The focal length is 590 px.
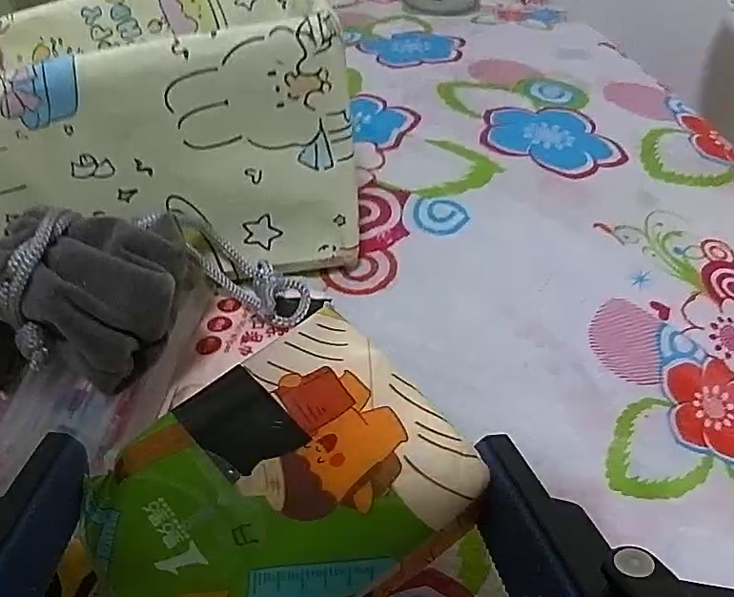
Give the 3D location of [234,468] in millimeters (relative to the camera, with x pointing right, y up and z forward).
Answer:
(-24, -32, 106)

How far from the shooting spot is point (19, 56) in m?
0.276

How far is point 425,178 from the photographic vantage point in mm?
274

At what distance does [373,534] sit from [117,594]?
4.9 centimetres

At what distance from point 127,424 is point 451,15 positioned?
0.478 metres

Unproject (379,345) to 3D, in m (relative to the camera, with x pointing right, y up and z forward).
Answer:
(0.004, -0.016, 0.196)

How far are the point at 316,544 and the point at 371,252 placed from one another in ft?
0.493

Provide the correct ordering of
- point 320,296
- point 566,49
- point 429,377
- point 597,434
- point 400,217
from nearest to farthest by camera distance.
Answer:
point 597,434, point 429,377, point 320,296, point 400,217, point 566,49

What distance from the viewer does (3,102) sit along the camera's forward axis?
0.155 metres

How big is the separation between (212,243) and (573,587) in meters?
0.169

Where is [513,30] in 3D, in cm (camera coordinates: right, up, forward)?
(13.3, 22.9, 46.1)

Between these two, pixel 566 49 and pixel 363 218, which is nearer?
pixel 363 218

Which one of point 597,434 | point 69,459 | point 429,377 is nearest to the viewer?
point 69,459

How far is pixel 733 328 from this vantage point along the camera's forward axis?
19.1 cm

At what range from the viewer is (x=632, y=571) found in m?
0.073

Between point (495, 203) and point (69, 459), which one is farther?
point (495, 203)

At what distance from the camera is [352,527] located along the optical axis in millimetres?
98

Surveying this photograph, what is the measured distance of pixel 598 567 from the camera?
0.076 metres

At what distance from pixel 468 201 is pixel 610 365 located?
10.5 cm

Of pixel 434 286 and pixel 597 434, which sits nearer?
pixel 597 434

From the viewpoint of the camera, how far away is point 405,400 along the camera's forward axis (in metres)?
0.113

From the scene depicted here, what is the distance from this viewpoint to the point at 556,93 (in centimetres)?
35.1

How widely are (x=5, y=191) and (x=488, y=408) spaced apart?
0.586 ft
